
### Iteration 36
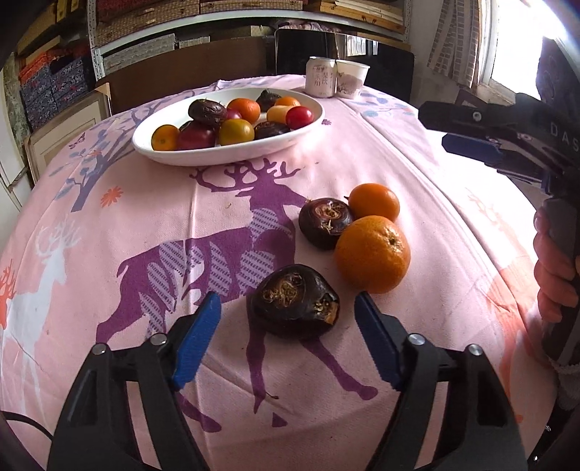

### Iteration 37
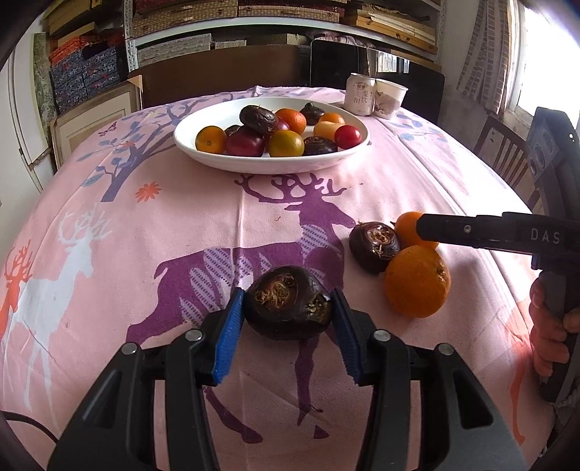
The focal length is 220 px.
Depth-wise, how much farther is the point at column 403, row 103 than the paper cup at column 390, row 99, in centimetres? 70.1 centimeters, approximately.
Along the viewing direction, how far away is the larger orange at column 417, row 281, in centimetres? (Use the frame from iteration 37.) 11.0 centimeters, roughly.
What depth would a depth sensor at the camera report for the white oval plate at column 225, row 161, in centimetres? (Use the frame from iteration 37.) The white oval plate at column 225, row 161 sits about 18.5 centimeters away.
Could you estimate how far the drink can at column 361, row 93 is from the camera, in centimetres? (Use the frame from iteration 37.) I'd say 36.8 centimeters.
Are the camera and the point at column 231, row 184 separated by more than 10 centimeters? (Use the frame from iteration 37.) Yes
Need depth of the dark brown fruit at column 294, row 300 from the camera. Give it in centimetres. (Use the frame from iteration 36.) 11.0 centimeters from the camera.
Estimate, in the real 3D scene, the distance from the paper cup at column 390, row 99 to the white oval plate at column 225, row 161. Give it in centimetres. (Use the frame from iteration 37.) It comes to 39.7 centimeters.
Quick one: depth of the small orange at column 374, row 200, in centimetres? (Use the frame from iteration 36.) About 14.9 centimeters.
